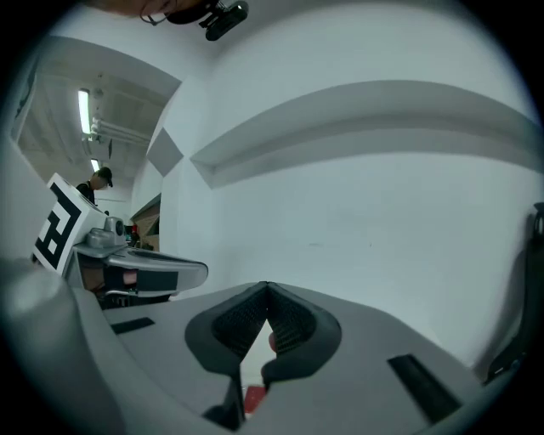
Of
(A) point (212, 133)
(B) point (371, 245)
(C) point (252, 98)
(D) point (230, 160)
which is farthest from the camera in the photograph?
(D) point (230, 160)

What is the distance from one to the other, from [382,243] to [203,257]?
0.775 metres

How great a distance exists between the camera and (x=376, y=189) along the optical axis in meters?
0.312

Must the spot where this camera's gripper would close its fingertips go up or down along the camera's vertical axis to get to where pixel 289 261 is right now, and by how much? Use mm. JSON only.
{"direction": "down", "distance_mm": 101}

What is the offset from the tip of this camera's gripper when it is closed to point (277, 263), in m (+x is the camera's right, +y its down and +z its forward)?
(0.028, 0.118, 0.358)

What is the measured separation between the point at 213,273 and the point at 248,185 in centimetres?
51.5

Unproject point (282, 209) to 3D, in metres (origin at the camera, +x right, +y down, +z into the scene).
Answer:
(0.039, -0.032, 0.465)

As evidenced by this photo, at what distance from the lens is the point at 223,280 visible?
0.605m

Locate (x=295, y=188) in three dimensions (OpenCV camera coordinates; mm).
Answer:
(83, -106, 444)

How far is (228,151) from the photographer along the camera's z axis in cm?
56.3

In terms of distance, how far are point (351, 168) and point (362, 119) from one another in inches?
7.78

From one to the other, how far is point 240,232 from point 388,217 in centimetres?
54.6

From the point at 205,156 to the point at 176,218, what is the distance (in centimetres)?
34.5

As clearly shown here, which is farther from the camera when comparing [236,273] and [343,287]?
[236,273]

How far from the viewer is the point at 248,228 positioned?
539 mm

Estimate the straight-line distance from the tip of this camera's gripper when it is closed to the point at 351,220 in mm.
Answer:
348

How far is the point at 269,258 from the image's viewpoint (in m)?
0.482

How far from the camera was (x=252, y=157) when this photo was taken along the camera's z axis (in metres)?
0.547

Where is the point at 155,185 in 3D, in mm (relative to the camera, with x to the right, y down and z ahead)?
(-1213, -338, 1041)

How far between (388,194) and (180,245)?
0.843 m

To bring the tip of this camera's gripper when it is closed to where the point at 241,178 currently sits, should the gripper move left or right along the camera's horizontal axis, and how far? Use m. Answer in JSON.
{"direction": "left", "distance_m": 0.133}

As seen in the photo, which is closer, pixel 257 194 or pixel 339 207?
pixel 339 207

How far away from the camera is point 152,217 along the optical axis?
1.403 metres

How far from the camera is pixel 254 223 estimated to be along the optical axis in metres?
0.525

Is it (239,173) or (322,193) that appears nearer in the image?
(322,193)

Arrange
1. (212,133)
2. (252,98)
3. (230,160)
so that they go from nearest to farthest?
(252,98) < (212,133) < (230,160)

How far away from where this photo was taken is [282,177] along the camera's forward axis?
470mm
